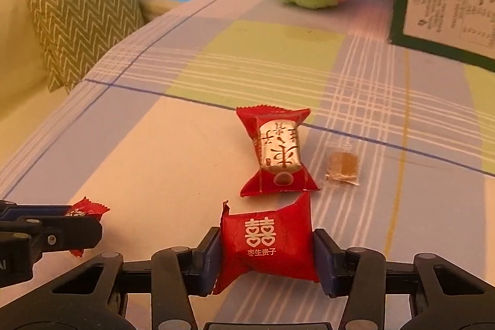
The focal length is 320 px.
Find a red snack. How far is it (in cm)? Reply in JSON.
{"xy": [271, 127], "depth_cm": 20.3}
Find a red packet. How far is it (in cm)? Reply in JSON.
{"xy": [84, 207], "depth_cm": 16.6}
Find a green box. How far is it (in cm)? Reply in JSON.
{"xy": [463, 9], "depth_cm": 27.6}
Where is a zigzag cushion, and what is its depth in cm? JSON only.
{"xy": [84, 15], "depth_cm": 84.5}
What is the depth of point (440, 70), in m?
0.304
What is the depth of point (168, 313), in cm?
6.2
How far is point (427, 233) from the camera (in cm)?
18.3
